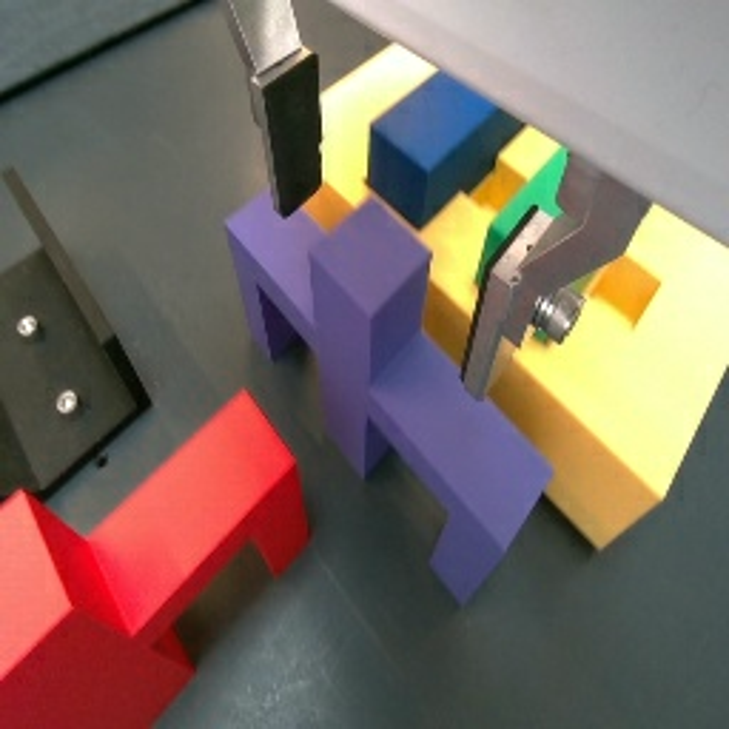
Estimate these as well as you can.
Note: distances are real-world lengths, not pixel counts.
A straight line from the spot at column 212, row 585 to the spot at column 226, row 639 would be 1.9 cm long.
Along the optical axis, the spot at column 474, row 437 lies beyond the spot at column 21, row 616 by 5.7 cm.
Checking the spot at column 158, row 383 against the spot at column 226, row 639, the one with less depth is the spot at column 226, row 639.
